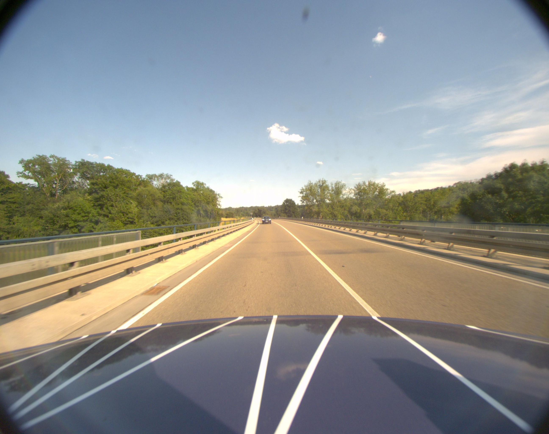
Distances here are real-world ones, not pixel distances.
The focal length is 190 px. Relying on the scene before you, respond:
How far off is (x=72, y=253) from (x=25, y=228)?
62.1 meters

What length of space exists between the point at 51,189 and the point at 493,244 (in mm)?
92191

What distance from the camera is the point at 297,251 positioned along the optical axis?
29.7ft

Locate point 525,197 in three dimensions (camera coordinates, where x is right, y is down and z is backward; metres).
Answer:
(26.88, -2.28, -20.72)

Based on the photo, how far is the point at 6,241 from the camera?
38.2 m

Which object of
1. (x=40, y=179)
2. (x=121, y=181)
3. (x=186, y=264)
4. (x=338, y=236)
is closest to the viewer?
(x=186, y=264)

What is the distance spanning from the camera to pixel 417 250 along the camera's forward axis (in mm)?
7988

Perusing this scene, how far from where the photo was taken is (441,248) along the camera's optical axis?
841 cm

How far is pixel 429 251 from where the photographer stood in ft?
25.8

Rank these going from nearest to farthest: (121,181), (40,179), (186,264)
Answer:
(186,264)
(121,181)
(40,179)

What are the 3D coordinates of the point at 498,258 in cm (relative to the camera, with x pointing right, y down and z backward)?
(740, 130, -640)

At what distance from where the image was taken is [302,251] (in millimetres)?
9000

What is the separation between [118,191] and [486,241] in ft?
198

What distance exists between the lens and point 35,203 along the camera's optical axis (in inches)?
2357

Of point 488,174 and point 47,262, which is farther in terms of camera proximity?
point 488,174

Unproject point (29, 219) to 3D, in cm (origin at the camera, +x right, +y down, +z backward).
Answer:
(-5964, 4, -4667)

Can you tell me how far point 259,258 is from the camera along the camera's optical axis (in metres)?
7.77

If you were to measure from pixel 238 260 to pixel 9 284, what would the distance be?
546cm

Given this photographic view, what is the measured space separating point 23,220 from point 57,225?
16866 mm

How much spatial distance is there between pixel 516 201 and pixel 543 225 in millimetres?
4158

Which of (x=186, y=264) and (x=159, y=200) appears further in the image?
(x=159, y=200)

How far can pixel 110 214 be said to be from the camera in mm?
47284

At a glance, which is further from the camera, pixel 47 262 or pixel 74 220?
pixel 74 220
